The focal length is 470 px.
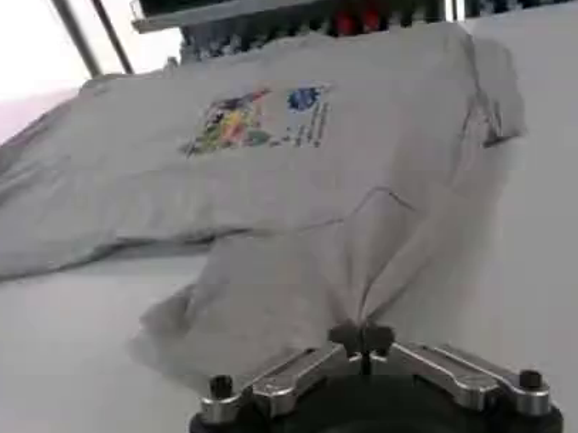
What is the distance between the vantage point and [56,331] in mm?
339

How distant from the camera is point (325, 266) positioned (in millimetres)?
303

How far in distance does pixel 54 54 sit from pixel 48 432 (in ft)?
8.10

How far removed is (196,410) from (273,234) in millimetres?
134

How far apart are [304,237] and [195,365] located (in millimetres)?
112

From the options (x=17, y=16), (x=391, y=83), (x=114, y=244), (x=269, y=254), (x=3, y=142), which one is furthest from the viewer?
(x=17, y=16)

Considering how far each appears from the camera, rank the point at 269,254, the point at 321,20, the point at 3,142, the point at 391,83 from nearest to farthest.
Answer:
the point at 269,254, the point at 391,83, the point at 3,142, the point at 321,20

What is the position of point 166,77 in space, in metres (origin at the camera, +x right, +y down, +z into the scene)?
(-0.174, -0.201, 0.718)

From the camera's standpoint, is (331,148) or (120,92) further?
(120,92)

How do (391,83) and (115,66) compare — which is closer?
(391,83)

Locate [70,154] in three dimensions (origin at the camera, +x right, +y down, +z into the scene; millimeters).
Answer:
(-245, -70, 570)

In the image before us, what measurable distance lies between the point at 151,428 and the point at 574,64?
474mm

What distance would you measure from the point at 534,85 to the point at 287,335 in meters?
0.34

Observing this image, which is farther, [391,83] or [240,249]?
[391,83]

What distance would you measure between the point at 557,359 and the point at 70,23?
2440 mm

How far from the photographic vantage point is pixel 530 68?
1.473 ft

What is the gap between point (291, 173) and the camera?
40.9 cm

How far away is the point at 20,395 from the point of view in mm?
301

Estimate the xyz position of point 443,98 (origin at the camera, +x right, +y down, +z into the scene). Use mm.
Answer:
(149, -113, 442)

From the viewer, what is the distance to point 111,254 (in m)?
0.39

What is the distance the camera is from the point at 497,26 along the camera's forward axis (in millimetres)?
563

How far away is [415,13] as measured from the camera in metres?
1.40

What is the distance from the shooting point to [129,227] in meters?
0.41
